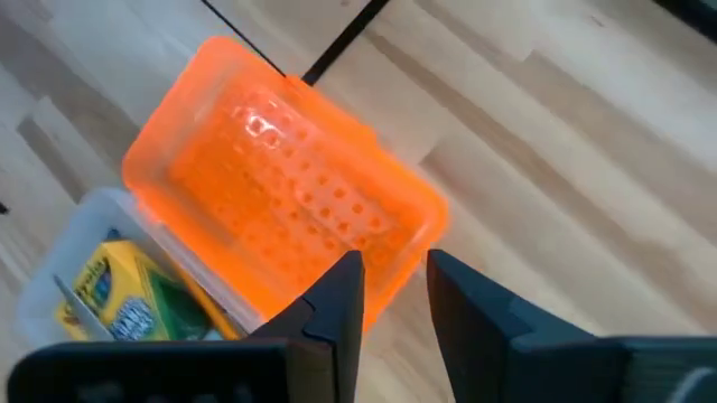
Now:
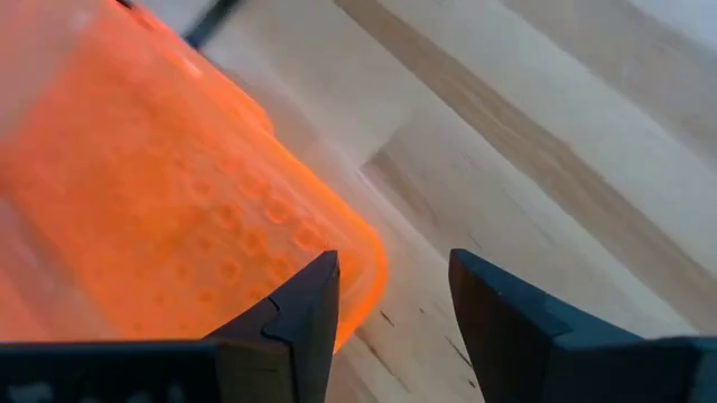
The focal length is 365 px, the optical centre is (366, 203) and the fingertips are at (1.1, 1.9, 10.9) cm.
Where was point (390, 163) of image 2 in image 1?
[437, 163]
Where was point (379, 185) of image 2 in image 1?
[432, 174]
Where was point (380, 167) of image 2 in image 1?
[431, 164]
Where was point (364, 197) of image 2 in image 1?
[423, 182]
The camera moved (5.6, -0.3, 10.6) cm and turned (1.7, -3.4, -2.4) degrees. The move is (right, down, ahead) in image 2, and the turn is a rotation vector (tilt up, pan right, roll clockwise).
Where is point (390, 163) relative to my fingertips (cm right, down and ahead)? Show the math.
Same point in image 1: (437, 163)
Lens distortion: small
Without the rotation = (437, 163) rotated by (-1.7, 3.4, 2.4) degrees = (461, 177)
Disparity in x = 461 - 390 = 71 px
Pixels from centre = 461 - 366 = 95 px
Depth = (focal length · move right - pixels from centre · move ahead) / disparity = (365 · 5.6 - 95 · 10.6) / 71 = (2044 - 1007) / 71 = 1037 / 71 = 14.6 cm
Right of the camera = (x - centre x) · depth / focal length = (390 - 366) · 14.6 / 365 = 1.0 cm
Down from the camera = (y - centre y) · depth / focal length = (163 - 203) · 14.6 / 365 = -1.6 cm
Offset = (right, down, depth) - fingertips = (1.0, -1.6, 14.6) - (1.1, 1.9, 10.9) = (-0.1, -3.5, 3.7) cm
Between the fingers? no
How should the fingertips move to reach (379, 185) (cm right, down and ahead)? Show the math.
Same point in image 1: (432, 174)
Lens distortion: small
Without the rotation = (432, 174) rotated by (-1.7, 3.4, 2.4) degrees = (455, 188)
Disparity in x = 455 - 379 = 76 px
Pixels from centre = 455 - 366 = 89 px
Depth = (focal length · move right - pixels from centre · move ahead) / disparity = (365 · 5.6 - 89 · 10.6) / 76 = (2044 - 943.4) / 76 = 1100.6 / 76 = 14.5 cm
Right of the camera = (x - centre x) · depth / focal length = (379 - 366) · 14.5 / 365 = 0.5 cm
Down from the camera = (y - centre y) · depth / focal length = (185 - 203) · 14.5 / 365 = -0.7 cm
Offset = (right, down, depth) - fingertips = (0.5, -0.7, 14.5) - (1.1, 1.9, 10.9) = (-0.6, -2.6, 3.6) cm
Between the fingers? no
